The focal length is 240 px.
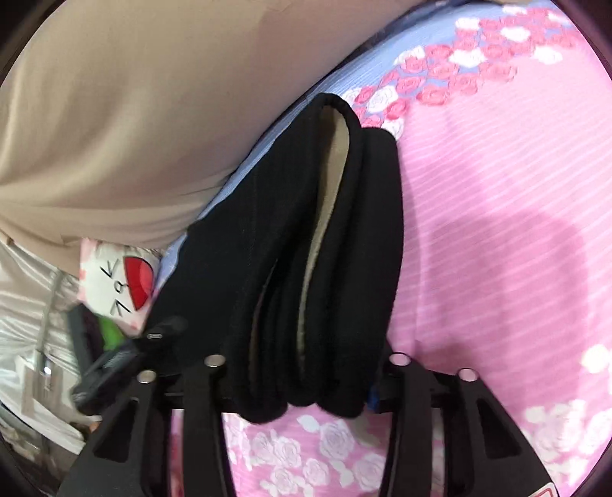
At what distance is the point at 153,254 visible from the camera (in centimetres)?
50.9

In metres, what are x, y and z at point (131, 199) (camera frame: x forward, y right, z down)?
(0.316, -0.306, -0.097)

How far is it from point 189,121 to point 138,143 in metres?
0.087

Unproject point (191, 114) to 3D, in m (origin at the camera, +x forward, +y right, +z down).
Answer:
(0.237, -0.149, -0.182)

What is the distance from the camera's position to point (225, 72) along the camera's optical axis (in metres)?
0.204

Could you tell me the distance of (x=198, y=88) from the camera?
211 mm

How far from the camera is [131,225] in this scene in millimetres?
364

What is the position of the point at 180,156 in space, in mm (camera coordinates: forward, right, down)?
(289, -186, -145)

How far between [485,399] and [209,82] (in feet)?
1.153

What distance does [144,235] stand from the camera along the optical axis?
400mm

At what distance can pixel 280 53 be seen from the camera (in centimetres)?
20.0

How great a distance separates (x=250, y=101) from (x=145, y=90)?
0.145m

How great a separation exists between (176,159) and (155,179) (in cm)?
5.2

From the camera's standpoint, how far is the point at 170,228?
0.406 metres

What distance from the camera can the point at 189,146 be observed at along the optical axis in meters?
0.281

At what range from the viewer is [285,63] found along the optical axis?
216 mm
